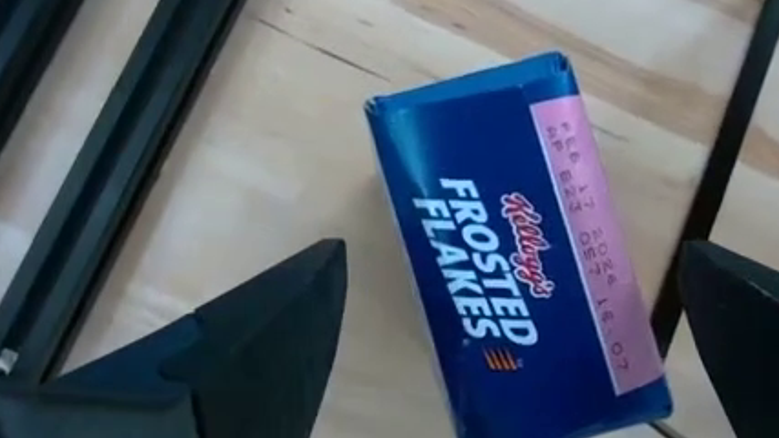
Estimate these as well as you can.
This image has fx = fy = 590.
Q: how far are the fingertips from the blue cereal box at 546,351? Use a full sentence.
The straight-line distance between the gripper tips and the blue cereal box at 546,351 is 1.5 cm.
